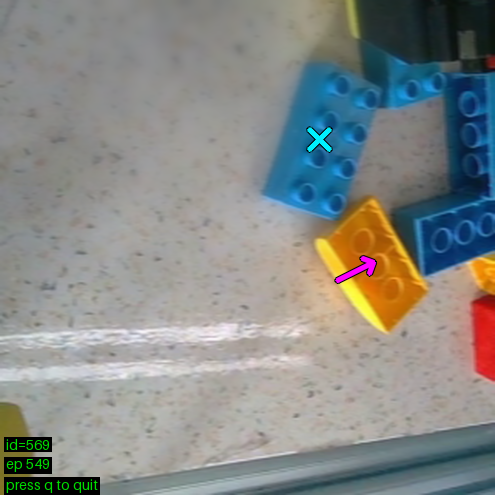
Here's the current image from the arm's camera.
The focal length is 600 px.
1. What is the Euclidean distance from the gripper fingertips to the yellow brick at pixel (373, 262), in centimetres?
19.4
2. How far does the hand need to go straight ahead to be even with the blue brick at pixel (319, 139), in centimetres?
17.9
